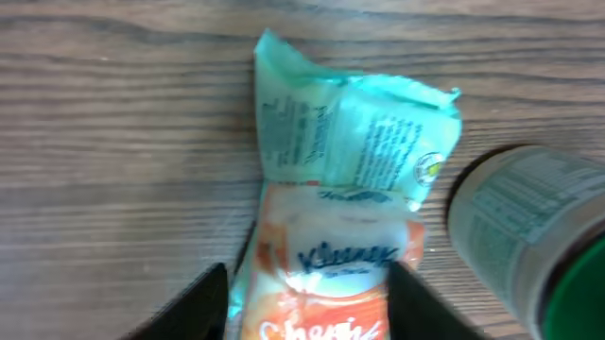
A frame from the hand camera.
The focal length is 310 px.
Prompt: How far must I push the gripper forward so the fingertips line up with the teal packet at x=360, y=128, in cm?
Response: 2.3 cm

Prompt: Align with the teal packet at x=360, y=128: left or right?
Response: right

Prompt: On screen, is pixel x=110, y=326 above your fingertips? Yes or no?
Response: no

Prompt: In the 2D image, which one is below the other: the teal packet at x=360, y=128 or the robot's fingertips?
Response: the robot's fingertips

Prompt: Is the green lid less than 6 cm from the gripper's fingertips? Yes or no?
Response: no

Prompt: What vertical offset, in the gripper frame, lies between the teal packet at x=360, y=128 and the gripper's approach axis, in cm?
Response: up: 4.1 cm

